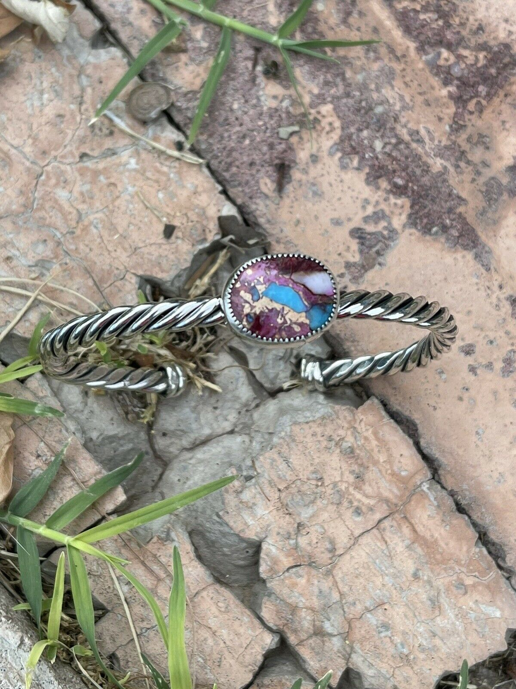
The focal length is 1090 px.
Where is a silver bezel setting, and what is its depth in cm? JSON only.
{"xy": [272, 341], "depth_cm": 16.3}
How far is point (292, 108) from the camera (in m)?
0.183
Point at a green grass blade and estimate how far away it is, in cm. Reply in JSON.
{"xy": [151, 512], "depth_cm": 16.9}
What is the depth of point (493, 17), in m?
0.180
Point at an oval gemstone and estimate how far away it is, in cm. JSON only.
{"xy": [281, 298], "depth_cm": 16.2}
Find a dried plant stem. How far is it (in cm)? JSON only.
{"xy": [153, 143], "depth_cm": 18.1}
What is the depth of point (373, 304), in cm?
16.3
